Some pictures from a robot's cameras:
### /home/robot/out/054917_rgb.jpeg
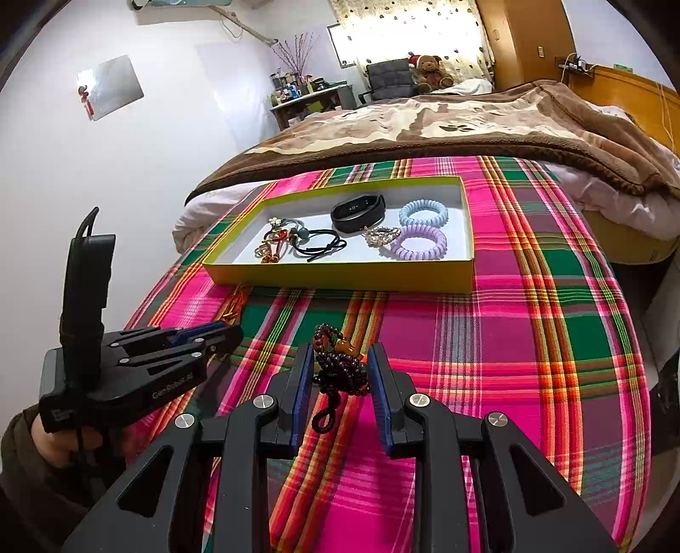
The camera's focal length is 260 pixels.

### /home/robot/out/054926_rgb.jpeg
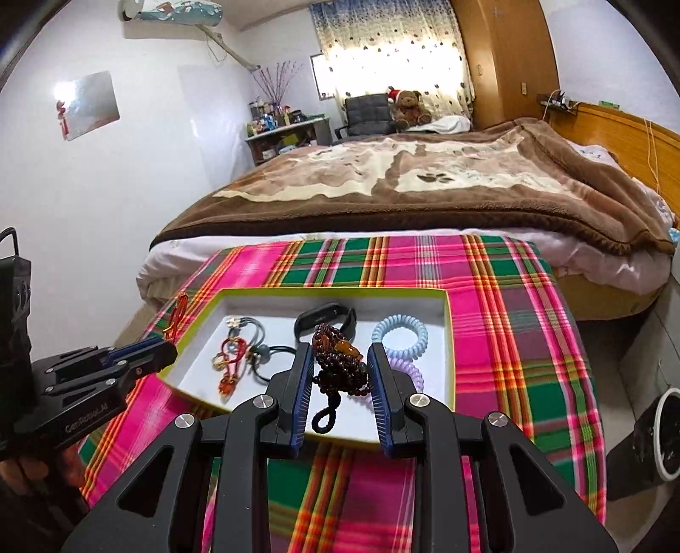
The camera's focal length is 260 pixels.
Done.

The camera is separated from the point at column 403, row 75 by 181.9 cm.
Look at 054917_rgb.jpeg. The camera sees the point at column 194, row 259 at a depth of 37.0 cm.
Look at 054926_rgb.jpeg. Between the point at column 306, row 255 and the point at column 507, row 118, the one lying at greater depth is the point at column 507, row 118.
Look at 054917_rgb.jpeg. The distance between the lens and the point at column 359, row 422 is 13.9 cm.
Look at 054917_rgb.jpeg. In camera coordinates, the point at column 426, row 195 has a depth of 27.8 cm.
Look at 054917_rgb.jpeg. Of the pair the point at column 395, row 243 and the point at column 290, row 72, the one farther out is the point at column 290, row 72.
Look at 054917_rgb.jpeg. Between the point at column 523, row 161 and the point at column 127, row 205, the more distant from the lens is the point at column 127, row 205.
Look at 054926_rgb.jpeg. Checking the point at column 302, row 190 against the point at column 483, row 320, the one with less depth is the point at column 483, row 320.
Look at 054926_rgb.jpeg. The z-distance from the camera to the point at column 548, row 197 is 42.4 cm.
